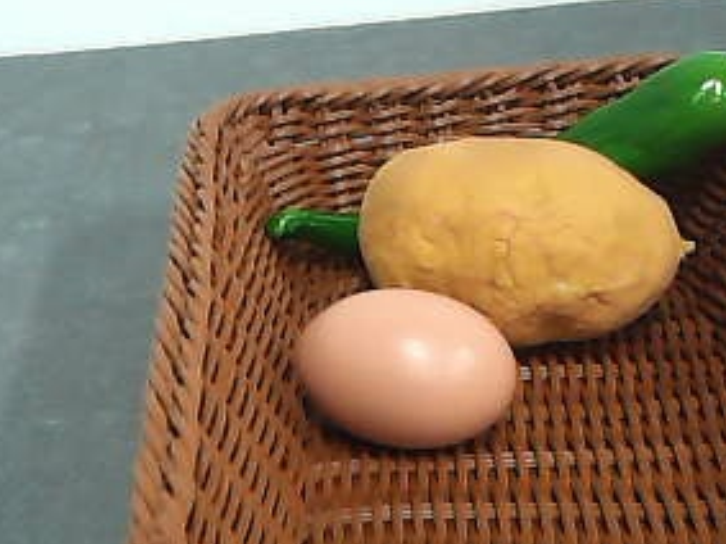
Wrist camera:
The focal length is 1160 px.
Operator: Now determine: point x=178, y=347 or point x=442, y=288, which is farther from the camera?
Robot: point x=442, y=288
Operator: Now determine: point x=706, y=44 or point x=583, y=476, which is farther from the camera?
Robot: point x=706, y=44
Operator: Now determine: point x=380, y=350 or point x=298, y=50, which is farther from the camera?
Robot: point x=298, y=50
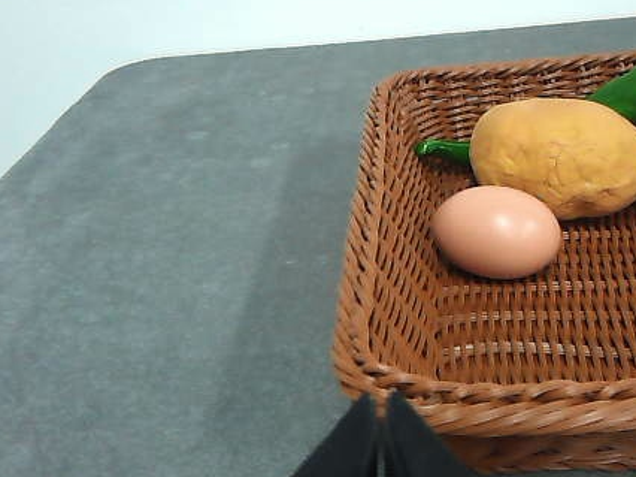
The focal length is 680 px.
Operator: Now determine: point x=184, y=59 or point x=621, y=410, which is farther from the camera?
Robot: point x=184, y=59
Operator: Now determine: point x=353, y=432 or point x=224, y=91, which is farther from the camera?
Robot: point x=224, y=91
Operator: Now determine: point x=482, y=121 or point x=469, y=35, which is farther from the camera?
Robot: point x=469, y=35
